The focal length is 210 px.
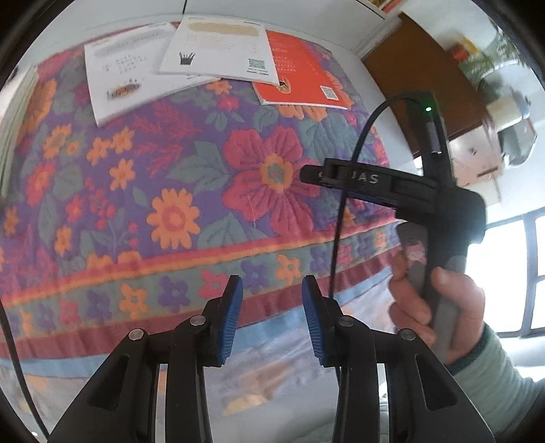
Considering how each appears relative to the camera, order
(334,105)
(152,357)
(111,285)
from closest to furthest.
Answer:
1. (152,357)
2. (111,285)
3. (334,105)

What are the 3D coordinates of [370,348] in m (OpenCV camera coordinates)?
(0.036, 0.043, 0.063)

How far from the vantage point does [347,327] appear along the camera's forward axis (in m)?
0.07

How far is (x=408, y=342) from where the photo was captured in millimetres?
63

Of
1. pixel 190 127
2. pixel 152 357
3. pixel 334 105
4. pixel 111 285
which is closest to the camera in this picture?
pixel 152 357

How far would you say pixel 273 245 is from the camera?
0.647 ft

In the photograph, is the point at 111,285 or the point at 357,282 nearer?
the point at 111,285

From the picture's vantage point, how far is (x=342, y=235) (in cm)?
23.2

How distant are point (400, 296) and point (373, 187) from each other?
0.10 m

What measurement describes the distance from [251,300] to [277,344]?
0.174 ft

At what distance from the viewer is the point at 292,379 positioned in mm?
187

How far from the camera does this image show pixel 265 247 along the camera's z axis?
194 millimetres

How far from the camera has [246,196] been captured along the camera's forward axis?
19.5cm

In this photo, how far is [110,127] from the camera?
150 millimetres

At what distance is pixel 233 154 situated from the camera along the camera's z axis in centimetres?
19.8

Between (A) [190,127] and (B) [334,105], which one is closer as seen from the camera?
(A) [190,127]

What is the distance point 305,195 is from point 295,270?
3.14 inches

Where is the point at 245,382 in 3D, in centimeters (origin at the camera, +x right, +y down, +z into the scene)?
(-2.5, 14.9, 16.9)

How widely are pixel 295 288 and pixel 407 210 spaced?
12.3 cm

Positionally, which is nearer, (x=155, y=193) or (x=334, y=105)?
(x=155, y=193)

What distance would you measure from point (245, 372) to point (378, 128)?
458mm

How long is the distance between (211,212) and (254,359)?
5.62 inches

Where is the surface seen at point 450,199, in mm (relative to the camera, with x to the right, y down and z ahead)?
(126, -22, 108)
